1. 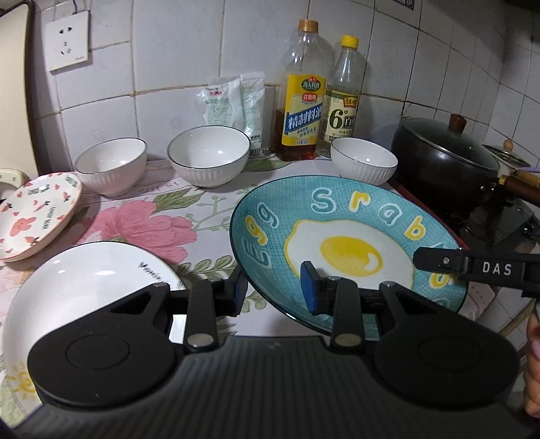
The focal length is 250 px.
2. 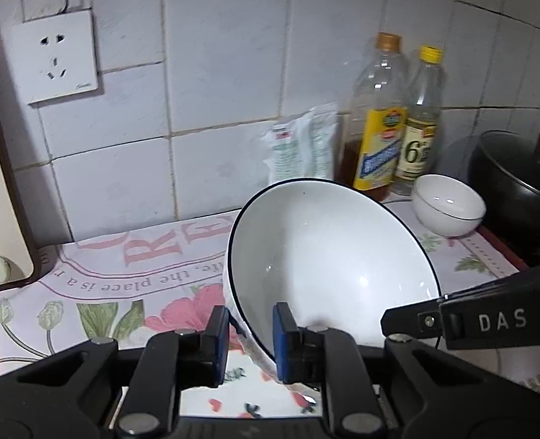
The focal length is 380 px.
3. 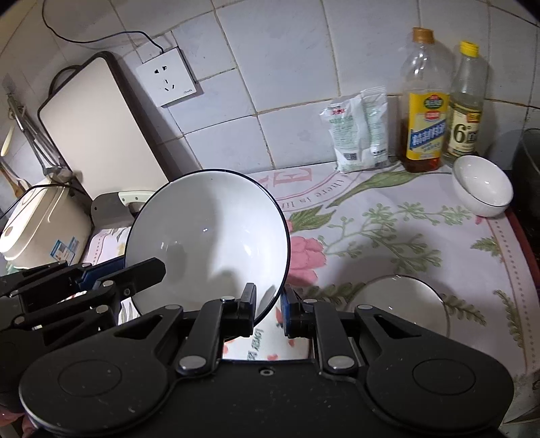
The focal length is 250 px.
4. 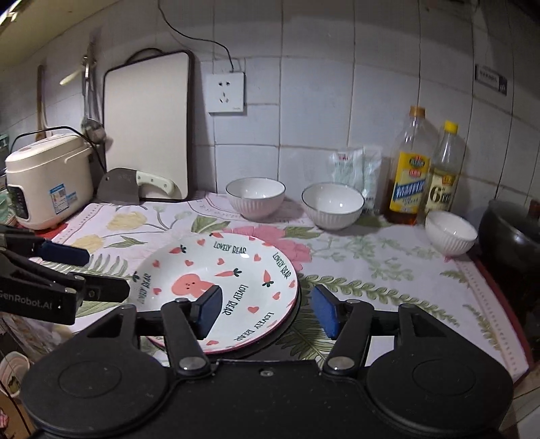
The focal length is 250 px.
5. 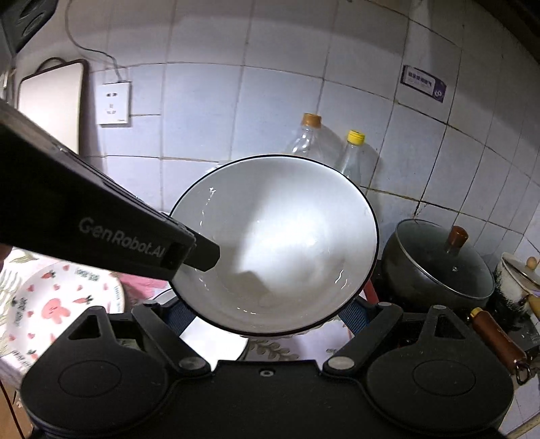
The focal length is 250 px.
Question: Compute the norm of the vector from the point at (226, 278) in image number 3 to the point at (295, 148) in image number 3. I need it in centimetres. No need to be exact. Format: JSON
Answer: {"estimate_cm": 35}

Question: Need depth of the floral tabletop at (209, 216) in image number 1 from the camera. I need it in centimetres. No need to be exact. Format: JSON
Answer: {"estimate_cm": 31}

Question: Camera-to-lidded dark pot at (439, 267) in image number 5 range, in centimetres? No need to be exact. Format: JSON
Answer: {"estimate_cm": 35}

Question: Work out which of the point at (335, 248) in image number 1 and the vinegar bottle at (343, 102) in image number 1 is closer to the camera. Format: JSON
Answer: {"estimate": "point at (335, 248) in image number 1"}

